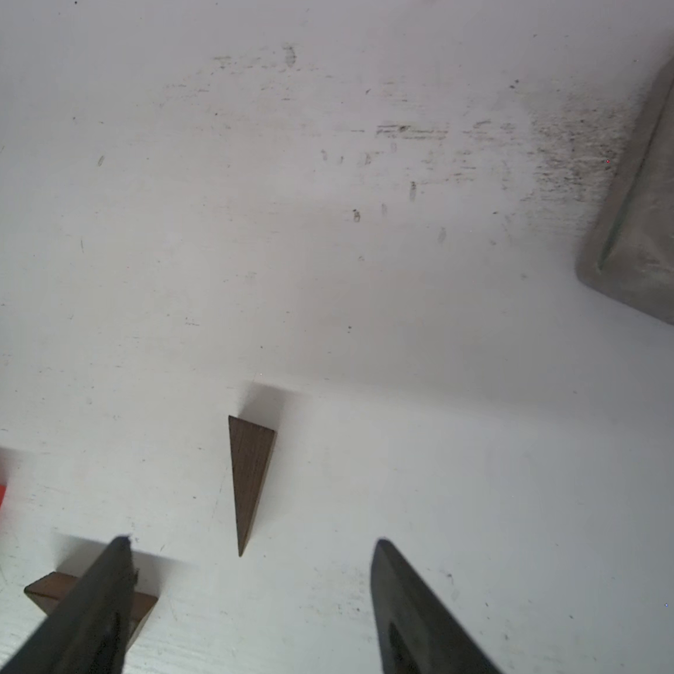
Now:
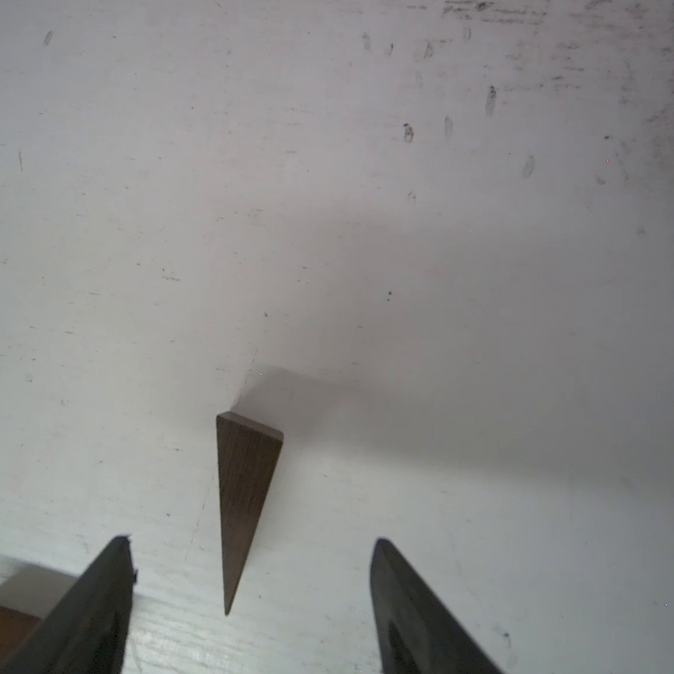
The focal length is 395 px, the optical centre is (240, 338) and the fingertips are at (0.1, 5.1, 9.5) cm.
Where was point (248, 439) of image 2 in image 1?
[250, 432]
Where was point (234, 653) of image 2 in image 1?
[247, 602]
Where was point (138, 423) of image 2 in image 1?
[171, 431]
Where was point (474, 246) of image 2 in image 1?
[407, 292]
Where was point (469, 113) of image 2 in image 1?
[398, 200]
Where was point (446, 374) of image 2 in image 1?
[391, 382]
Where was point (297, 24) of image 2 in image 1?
[275, 145]
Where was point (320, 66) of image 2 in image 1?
[293, 173]
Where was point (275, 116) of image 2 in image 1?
[262, 208]
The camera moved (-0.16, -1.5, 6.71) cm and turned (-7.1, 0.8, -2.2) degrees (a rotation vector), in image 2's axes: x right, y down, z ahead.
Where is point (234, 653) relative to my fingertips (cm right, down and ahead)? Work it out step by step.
Same point in image 1: (247, 602)
Lens distortion: small
Without the rotation = (247, 602) rotated by (7.1, -0.8, 2.2) degrees = (233, 536)
Disparity in y = 536 - 653 = -117 px
Pixels from centre = 536 - 338 = 198 px
Depth = (focal length · move down - pixels from centre · move ahead) / disparity = (395 · (-1.5) - 198 · 6.71) / (-117) = (-592.5 - 1328.58) / (-117) = -1921.08 / (-117) = 16.4 cm
Right of the camera ≈ -0.3 cm
Down from the camera ≈ 12.2 cm
From the fingertips = (right, down, depth) - fingertips = (-0.3, 12.2, 16.4) - (0.1, 5.1, 9.5) = (-0.4, 7.1, 6.9) cm
Is that point where the fingertips would close? no
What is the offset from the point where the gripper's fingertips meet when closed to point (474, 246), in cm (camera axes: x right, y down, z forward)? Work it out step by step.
Same point in image 1: (407, 292)
Lens distortion: small
Without the rotation = (407, 292) rotated by (7.1, -0.8, 2.2) degrees = (407, 248)
Disparity in x = 407 - 474 = -67 px
Pixels from centre = 407 - 240 = 167 px
Depth = (focal length · move right - pixels from centre · move ahead) / disparity = (395 · (-0.16) - 167 · 6.71) / (-67) = (-63.2 - 1120.57) / (-67) = -1183.77 / (-67) = 17.7 cm
Right of the camera ≈ 10.5 cm
Down from the camera ≈ -3.8 cm
From the fingertips = (right, down, depth) - fingertips = (10.5, -3.8, 17.7) - (0.1, 5.1, 9.5) = (10.4, -8.9, 8.2) cm
Is that point where the fingertips would close? no
